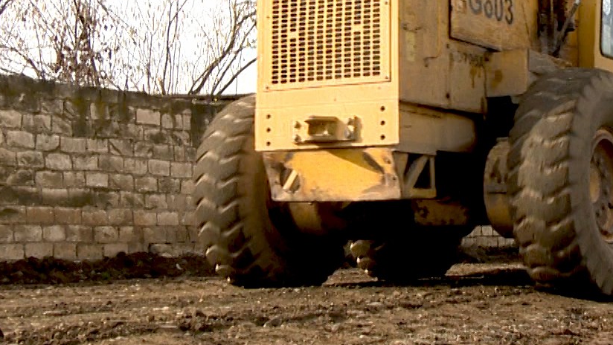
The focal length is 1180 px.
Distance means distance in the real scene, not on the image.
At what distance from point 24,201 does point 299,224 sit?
4.15 metres

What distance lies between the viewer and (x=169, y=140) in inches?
502

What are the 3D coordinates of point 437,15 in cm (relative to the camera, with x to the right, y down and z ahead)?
(80, -97, 722)

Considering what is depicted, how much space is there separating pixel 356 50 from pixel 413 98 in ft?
1.48

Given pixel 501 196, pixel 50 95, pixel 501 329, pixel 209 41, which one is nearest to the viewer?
pixel 501 329

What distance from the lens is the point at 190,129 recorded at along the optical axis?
42.7 ft

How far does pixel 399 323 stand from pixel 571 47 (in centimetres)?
341

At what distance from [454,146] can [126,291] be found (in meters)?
2.90

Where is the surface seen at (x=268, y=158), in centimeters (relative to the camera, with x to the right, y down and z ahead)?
(-23, -9, 746)

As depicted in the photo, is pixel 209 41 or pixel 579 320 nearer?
pixel 579 320

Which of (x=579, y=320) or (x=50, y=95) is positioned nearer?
(x=579, y=320)

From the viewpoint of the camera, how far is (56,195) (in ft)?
37.8

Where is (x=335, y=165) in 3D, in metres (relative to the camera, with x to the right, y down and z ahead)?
(0.18, -0.04, 7.14)

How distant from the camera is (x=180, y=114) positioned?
1293 centimetres

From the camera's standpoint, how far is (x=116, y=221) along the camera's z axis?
12.1m

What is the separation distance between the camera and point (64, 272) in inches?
439

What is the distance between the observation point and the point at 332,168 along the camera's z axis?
715cm

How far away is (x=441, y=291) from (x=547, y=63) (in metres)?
1.74

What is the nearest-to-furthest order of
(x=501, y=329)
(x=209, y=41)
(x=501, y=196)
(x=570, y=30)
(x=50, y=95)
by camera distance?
(x=501, y=329) → (x=501, y=196) → (x=570, y=30) → (x=50, y=95) → (x=209, y=41)

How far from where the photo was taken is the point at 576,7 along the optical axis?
8339mm

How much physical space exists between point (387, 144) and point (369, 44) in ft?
2.07

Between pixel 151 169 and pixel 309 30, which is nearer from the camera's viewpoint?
pixel 309 30

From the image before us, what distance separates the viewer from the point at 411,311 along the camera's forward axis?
658cm
